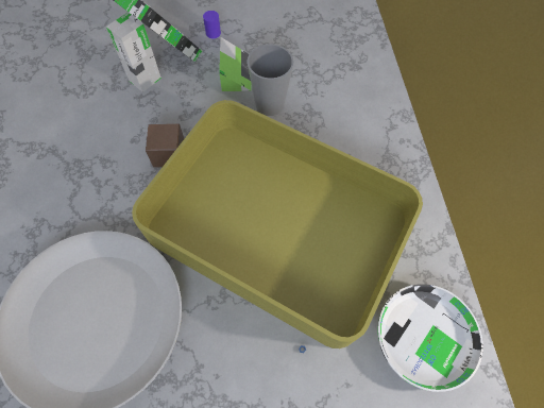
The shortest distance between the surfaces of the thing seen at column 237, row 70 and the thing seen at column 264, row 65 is 2.1 centimetres.
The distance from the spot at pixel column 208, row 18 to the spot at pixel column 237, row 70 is 13.4 centimetres.
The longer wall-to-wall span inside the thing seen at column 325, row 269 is 37.3 centimetres.
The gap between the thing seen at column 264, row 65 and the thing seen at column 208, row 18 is 17.4 centimetres.
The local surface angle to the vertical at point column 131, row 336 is 90°.
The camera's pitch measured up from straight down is 25°.
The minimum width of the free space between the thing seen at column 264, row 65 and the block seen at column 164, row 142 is 14.5 centimetres.
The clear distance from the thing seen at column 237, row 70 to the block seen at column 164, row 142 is 13.4 centimetres.
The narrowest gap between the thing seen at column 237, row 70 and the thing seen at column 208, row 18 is 5.2 centimetres.
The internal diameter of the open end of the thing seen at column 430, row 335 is 14.5 centimetres.
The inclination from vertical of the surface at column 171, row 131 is 90°.
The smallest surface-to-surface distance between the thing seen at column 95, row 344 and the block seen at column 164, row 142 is 14.1 centimetres.
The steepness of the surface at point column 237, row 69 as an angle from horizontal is 41°.
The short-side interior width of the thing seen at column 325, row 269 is 25.8 centimetres.
